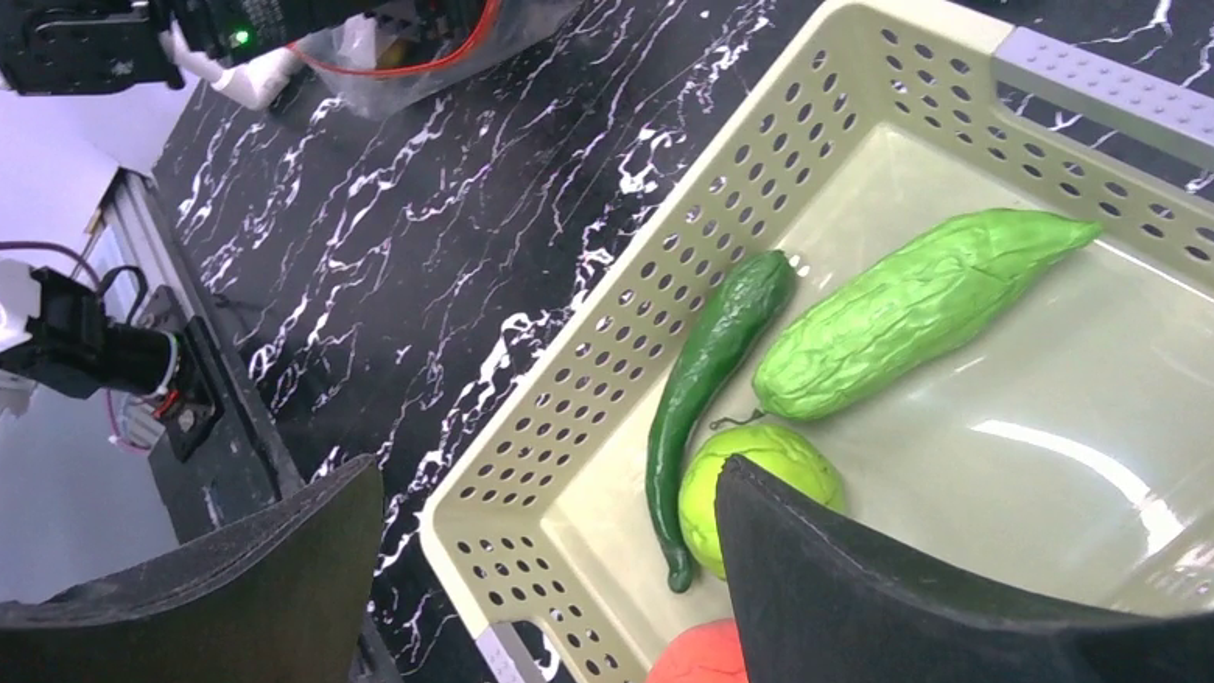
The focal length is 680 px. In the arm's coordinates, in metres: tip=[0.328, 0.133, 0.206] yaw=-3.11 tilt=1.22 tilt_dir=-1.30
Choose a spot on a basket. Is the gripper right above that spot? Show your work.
Basket: at (582, 451)
Spot straight below the gripper: (783, 516)
Offset right in the image ≈ -0.097 m
Offset up in the image ≈ 0.037 m
Image right, in the arm's axes = (cos(yaw), sin(yaw)) = (cos(-3.11), sin(-3.11)) = (-1.000, -0.032)
Image up, in the arm's axes = (-sin(yaw), cos(yaw)) = (0.032, -1.000)
Move = offset right × image right + offset up × image up = -0.097 × (-1.000, -0.032) + 0.037 × (0.032, -1.000) = (0.098, -0.034) m
New position = tip + move = (0.328, 0.133) + (0.098, -0.034) = (0.426, 0.099) m
Distance to move = √(0.098² + (-0.034)²) = 0.104 m
Lined up (within 0.02 m)? 0.104 ≥ 0.02, so no
